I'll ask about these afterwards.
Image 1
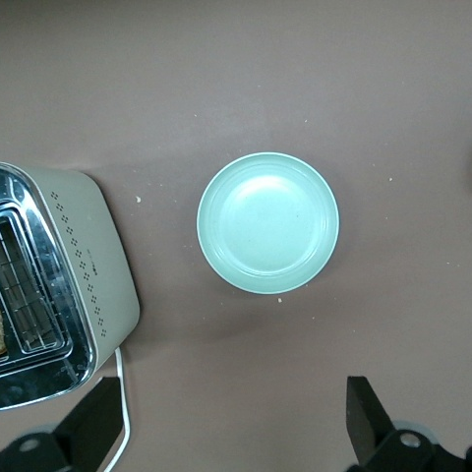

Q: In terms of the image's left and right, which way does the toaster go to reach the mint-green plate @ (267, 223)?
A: right
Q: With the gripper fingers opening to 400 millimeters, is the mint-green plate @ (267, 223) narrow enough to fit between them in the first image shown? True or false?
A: true
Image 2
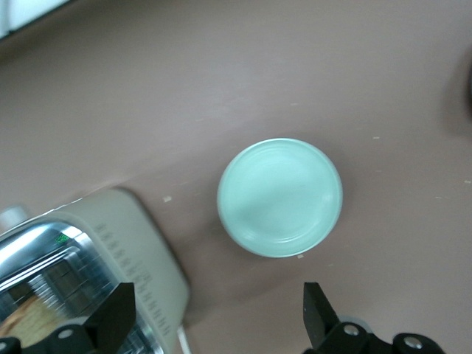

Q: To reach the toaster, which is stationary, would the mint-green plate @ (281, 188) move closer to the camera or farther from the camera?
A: closer
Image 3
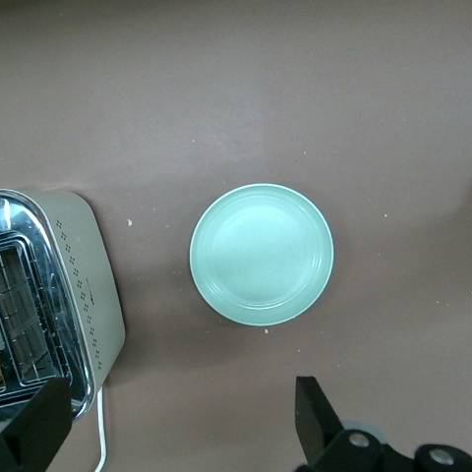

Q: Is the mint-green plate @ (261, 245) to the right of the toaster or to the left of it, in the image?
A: right
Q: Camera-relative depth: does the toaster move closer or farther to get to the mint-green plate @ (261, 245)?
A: farther
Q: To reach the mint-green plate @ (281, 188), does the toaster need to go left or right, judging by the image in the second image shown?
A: right
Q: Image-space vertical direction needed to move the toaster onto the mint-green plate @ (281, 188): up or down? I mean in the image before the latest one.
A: up
